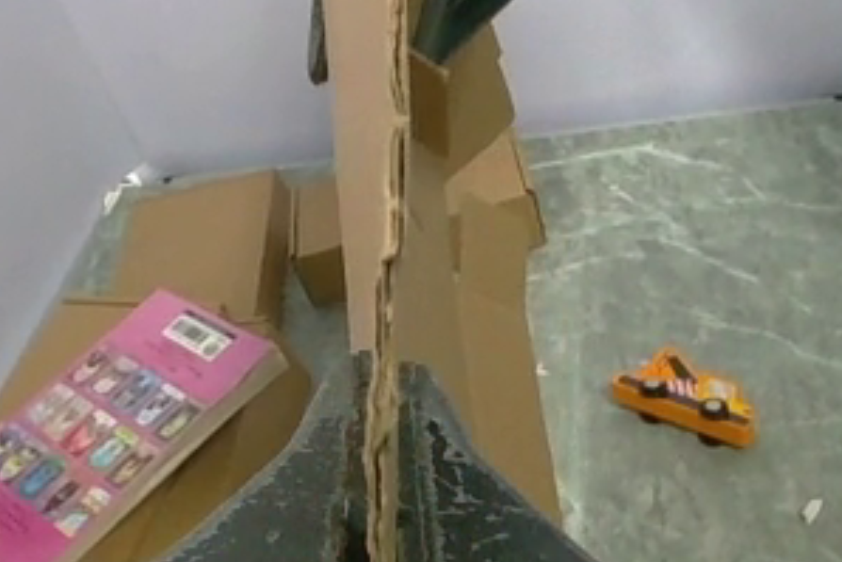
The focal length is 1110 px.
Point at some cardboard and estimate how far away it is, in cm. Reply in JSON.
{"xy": [255, 436], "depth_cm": 69.2}
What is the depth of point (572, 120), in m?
0.97
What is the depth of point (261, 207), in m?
0.90
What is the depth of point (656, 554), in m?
0.60
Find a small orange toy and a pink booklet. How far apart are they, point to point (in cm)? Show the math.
Small orange toy: pixel (702, 402), depth ≈ 64.4 cm
Pink booklet: pixel (86, 450), depth ≈ 64.2 cm
Difference across the image ≈ 35.9 cm
Depth difference = 64.4 − 64.2 = 0.2 cm
Distance = √(difference across the image² + depth difference²) = √(35.9² + 0.2²) = 35.9 cm
